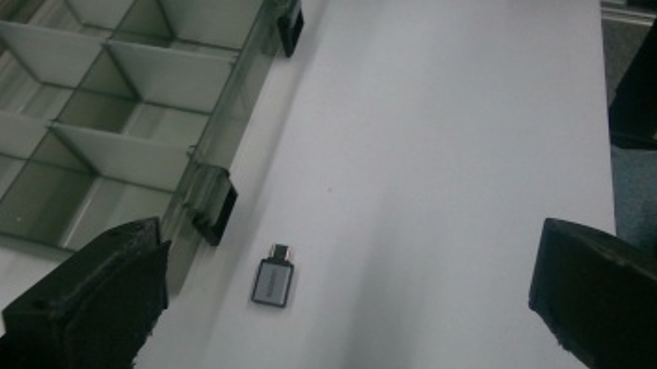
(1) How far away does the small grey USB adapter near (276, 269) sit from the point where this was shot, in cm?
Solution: The estimated depth of the small grey USB adapter near (276, 269) from the camera is 17.2 centimeters.
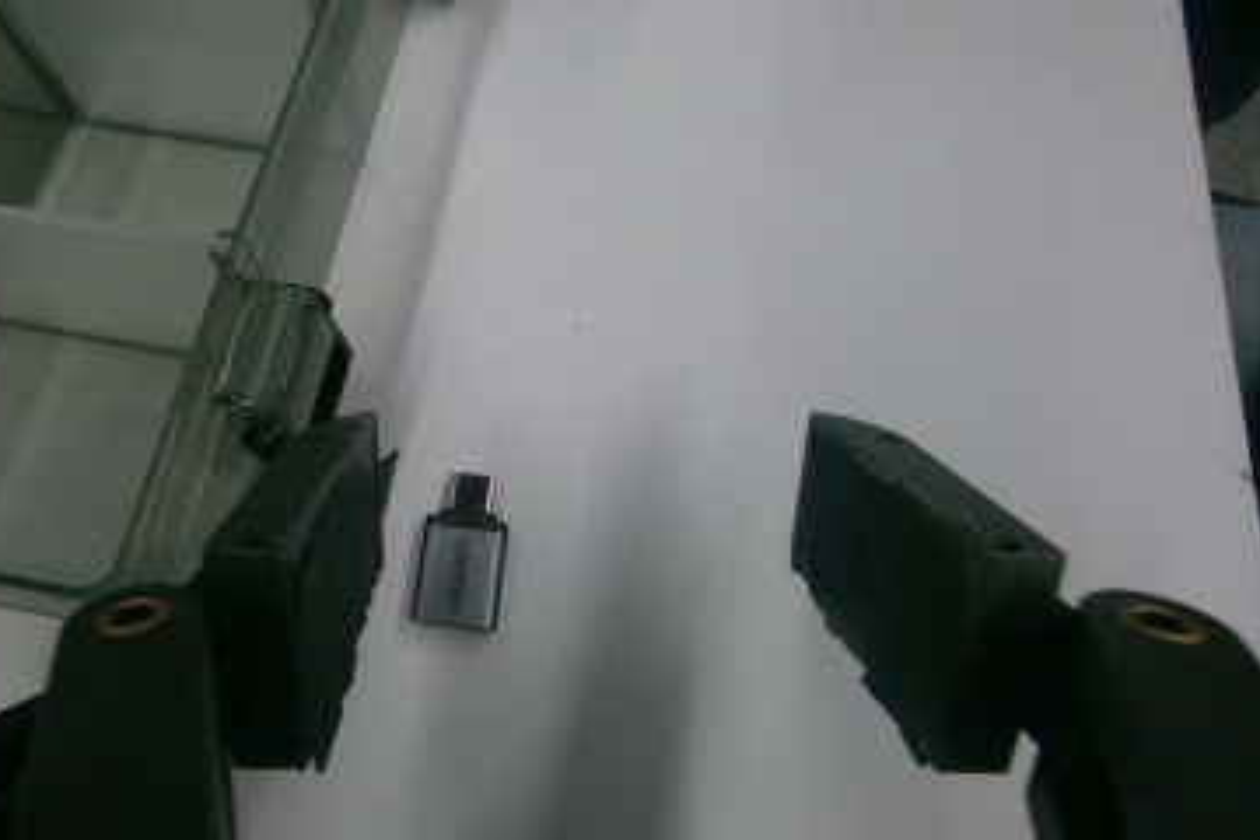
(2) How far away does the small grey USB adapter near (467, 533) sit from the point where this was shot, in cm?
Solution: The estimated depth of the small grey USB adapter near (467, 533) from the camera is 13.0 centimeters.
